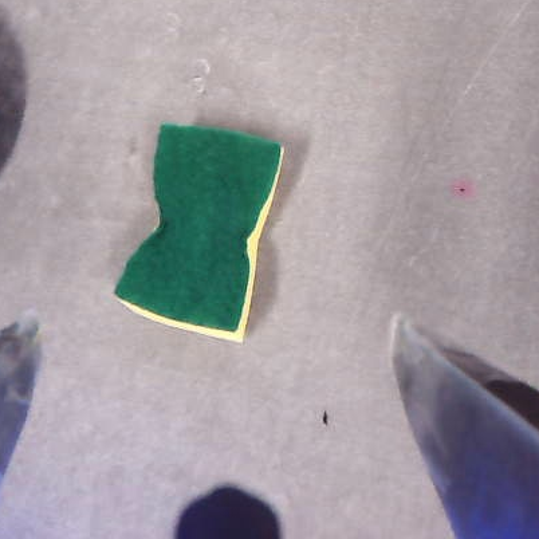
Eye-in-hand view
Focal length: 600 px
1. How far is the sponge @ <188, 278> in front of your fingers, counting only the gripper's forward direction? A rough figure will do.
15 cm
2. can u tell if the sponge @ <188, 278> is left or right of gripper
left
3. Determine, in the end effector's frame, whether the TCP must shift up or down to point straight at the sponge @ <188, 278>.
down
